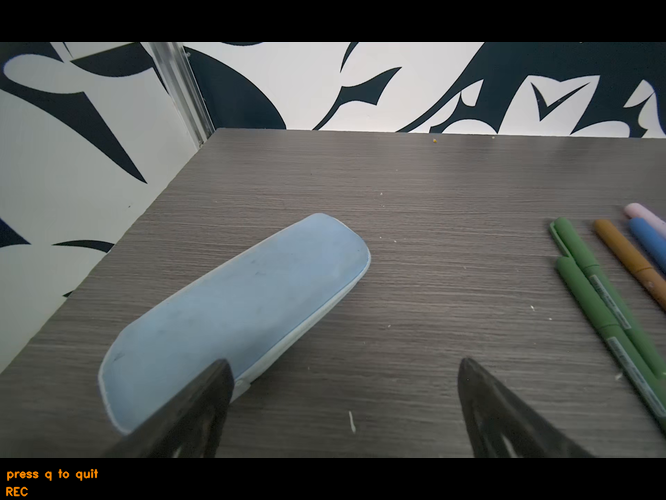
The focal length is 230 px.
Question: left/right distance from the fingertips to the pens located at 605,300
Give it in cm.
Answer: right: 21.2 cm

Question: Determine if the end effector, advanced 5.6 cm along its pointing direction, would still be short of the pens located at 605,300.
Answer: yes

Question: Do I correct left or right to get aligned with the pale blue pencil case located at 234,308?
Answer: left

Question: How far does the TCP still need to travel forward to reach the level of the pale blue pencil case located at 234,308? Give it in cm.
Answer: approx. 5.1 cm

